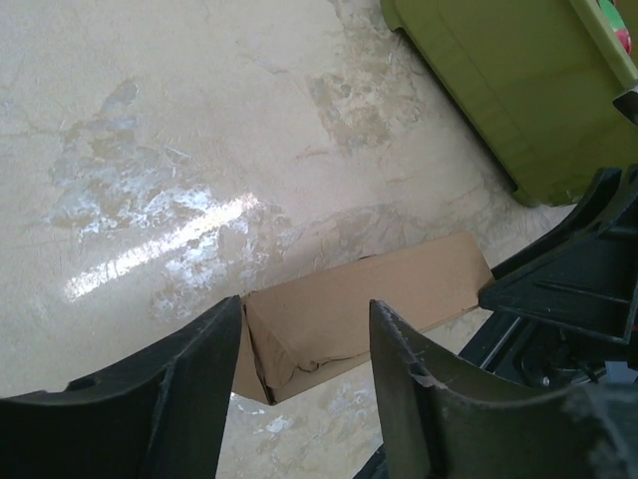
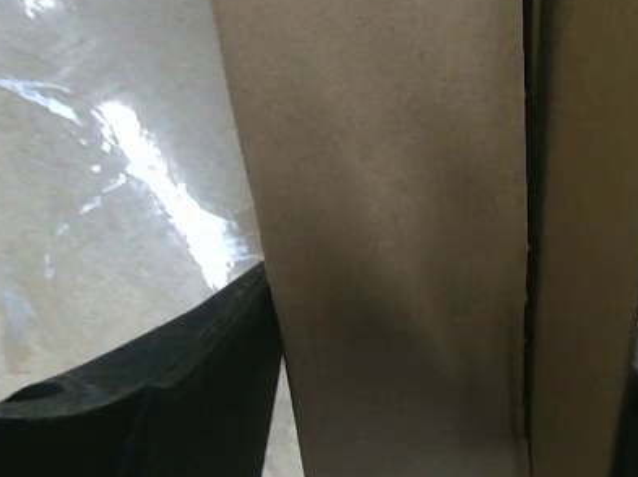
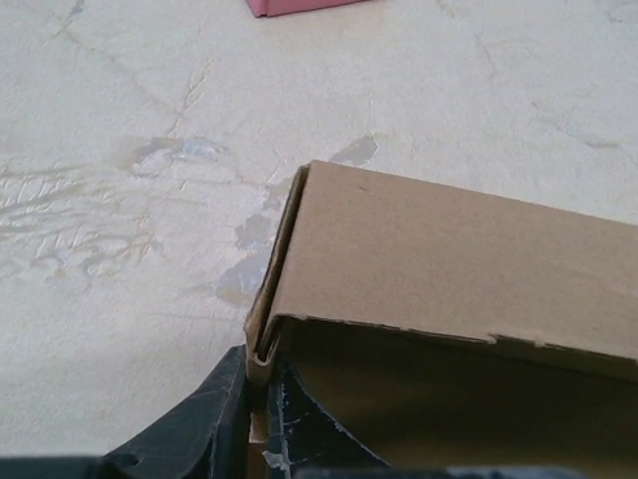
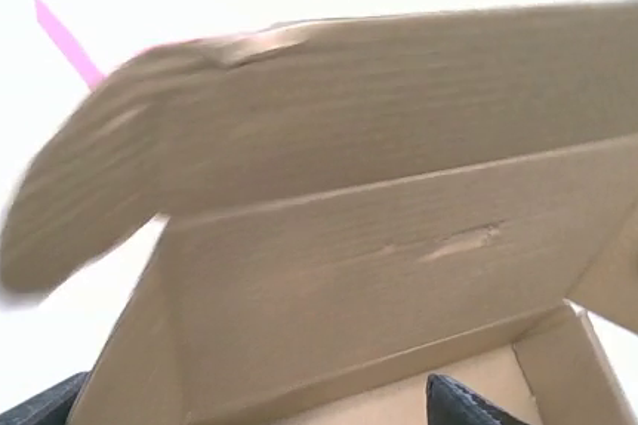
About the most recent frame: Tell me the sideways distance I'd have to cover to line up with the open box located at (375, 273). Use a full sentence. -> The TCP must translate sideways to align with the open box located at (375, 273), by 1.3 inches right.
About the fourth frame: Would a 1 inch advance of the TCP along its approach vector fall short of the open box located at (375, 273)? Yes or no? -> Yes
